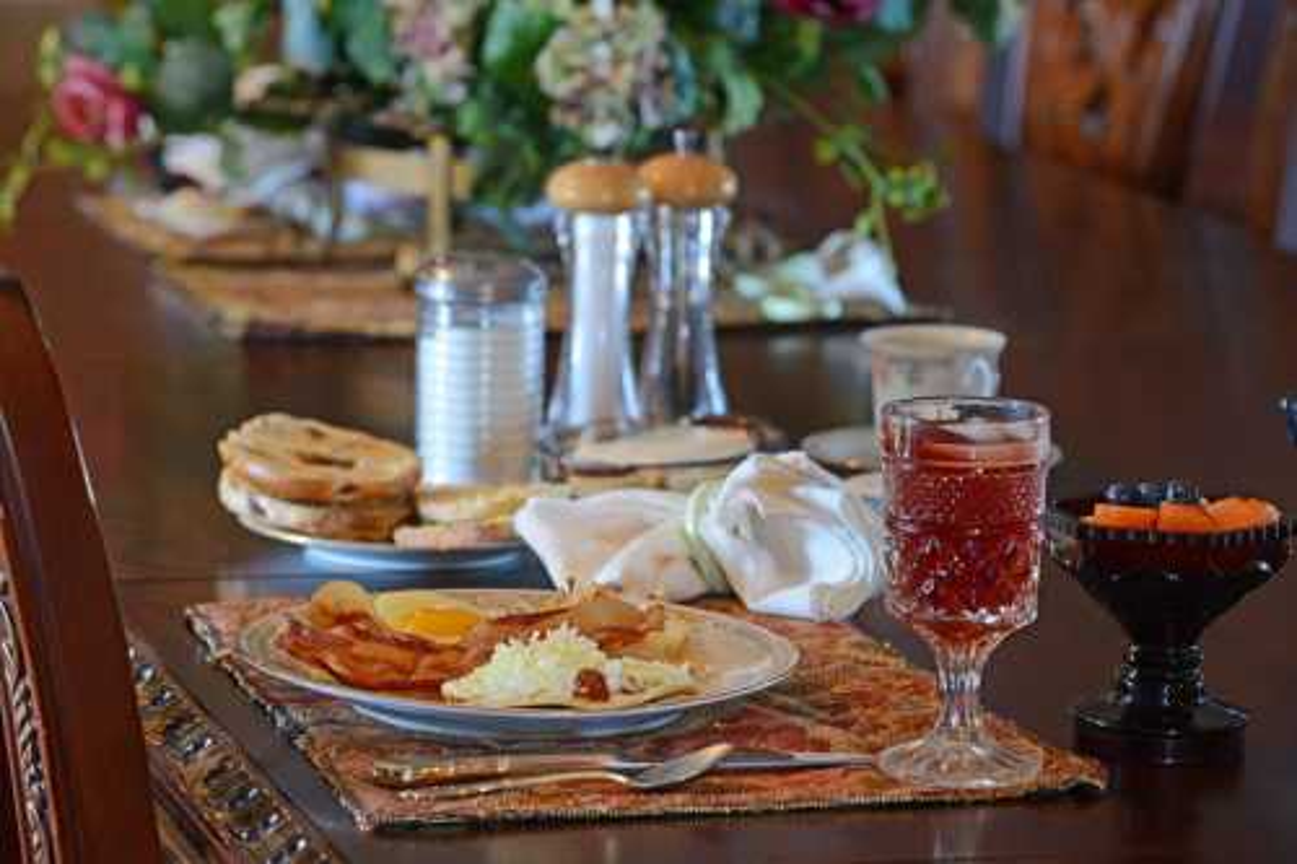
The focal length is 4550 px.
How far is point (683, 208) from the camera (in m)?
2.830
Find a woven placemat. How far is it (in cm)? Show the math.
Pixel: (779, 717)
Endpoints: (211, 655), (1098, 764)
Size in the image = √((1098 - 211)² + (764 - 655)²) = 894 px
Real size ≈ 42.7 cm
Depth = focal length × real size / size in the image = 4550 × 42.7 / 894 = 217.3 cm
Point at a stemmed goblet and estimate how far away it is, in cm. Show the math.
Pixel: (963, 564)
Endpoints: (958, 787), (963, 398)
Size in the image = √((963 - 958)² + (787 - 398)²) = 389 px
Real size ≈ 18.0 cm
Depth = focal length × real size / size in the image = 4550 × 18.0 / 389 = 210.5 cm
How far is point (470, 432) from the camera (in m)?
2.711
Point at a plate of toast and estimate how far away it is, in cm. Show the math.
Pixel: (364, 499)
Endpoints: (221, 463), (522, 543)
Size in the image = √((522 - 221)² + (543 - 463)²) = 311 px
Real size ≈ 17.5 cm
Depth = focal length × real size / size in the image = 4550 × 17.5 / 311 = 256.0 cm
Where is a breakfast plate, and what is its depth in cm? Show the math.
Pixel: (706, 657)
Endpoints: (250, 662), (789, 673)
Size in the image = √((789 - 250)² + (673 - 662)²) = 539 px
Real size ≈ 26.0 cm
Depth = focal length × real size / size in the image = 4550 × 26.0 / 539 = 219.5 cm
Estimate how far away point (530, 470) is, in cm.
274.6
